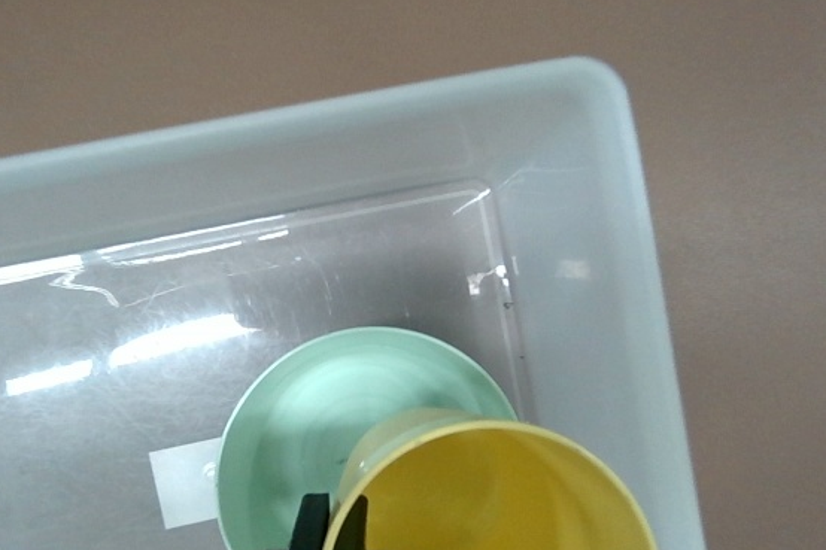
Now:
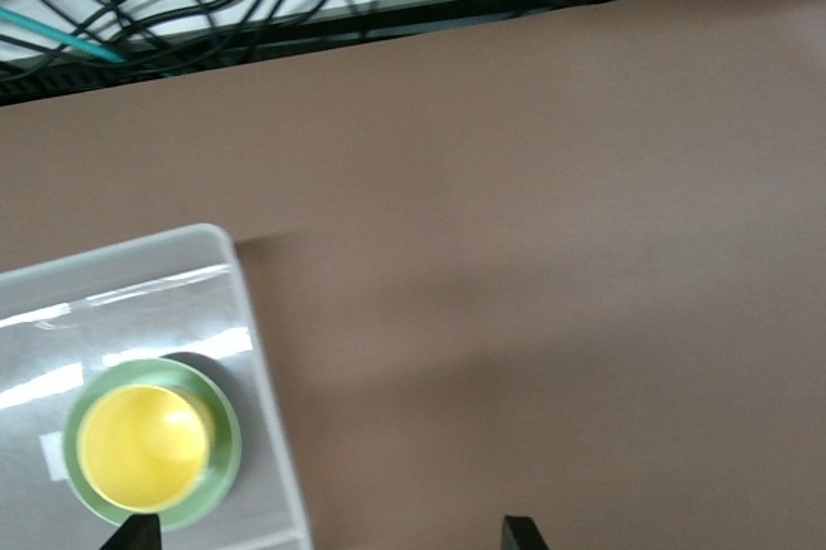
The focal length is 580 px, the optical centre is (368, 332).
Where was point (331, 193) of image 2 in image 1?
[641, 80]
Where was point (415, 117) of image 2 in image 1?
out of view
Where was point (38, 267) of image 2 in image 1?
[243, 122]
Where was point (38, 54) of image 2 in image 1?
out of view
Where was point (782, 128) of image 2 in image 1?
out of view
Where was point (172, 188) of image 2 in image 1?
[390, 52]
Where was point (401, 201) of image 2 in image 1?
[746, 103]
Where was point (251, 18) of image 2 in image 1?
out of view
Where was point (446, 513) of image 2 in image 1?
out of view
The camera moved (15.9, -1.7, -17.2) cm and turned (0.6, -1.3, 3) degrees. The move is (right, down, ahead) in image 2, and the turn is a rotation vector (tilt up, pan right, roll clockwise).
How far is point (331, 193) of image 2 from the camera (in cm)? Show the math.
Match in image 1: (641, 80)
Lens distortion: small
With the camera's turn undone = (641, 80) rotated by (-0.6, 1.3, -3) degrees = (642, 70)
Disparity in x = 642 - 331 = 311 px
Pixels from centre = 642 - 368 = 274 px
Depth = (focal length * move right - pixels from centre * move ahead) / disparity = (580 * 15.9 - 274 * (-17.2)) / 311 = (9222 - (-4712.8)) / 311 = 13934.8 / 311 = 44.8 cm
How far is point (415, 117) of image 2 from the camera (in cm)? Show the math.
Match in image 1: out of view, so can't triangulate
Depth ~ 44.8 cm
